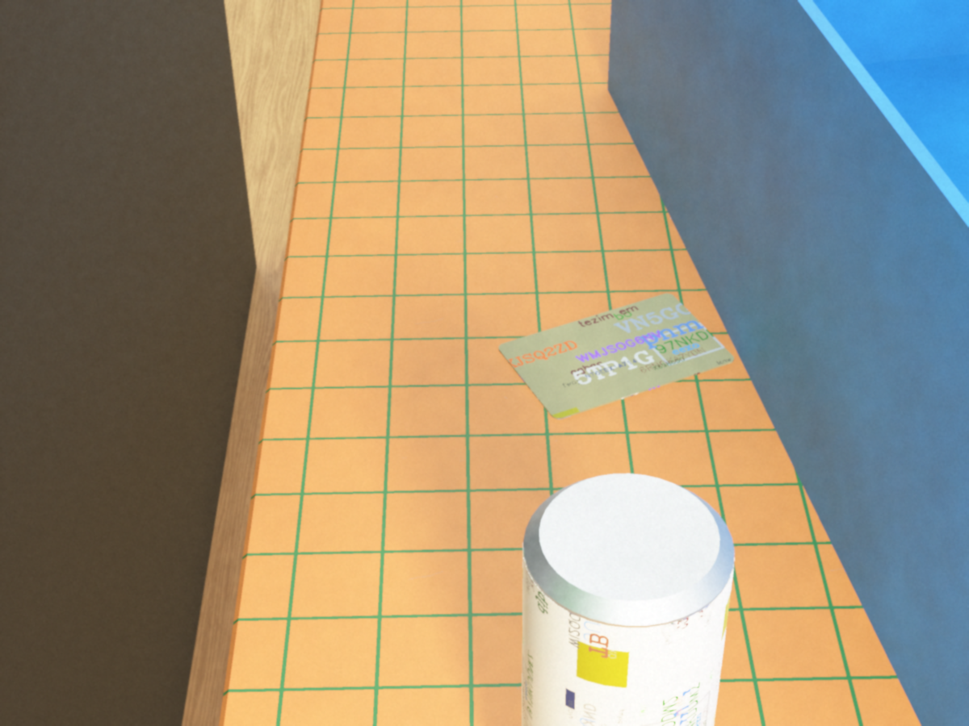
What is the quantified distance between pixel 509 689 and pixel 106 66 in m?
0.668

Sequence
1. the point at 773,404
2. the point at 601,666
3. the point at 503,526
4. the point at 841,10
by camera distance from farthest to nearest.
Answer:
the point at 841,10 > the point at 773,404 > the point at 503,526 > the point at 601,666

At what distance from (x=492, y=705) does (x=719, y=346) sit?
21.3cm

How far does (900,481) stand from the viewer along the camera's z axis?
0.507m

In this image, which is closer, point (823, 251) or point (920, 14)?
point (823, 251)

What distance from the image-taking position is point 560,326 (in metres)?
0.682

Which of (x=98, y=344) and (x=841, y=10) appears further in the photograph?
(x=98, y=344)

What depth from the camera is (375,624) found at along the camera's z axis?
1.808ft

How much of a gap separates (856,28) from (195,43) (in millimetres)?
735

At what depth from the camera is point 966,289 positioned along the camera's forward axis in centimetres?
44.3

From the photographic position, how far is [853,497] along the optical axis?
1.807 feet

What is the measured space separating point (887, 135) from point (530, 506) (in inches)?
7.78

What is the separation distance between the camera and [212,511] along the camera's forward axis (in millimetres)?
1454

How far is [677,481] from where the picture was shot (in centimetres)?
60.6

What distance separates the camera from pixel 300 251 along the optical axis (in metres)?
0.730

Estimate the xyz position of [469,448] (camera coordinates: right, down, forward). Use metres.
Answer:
(-0.006, 0.034, 0.622)

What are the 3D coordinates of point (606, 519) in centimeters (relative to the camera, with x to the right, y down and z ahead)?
(3.1, 4.0, 40.0)
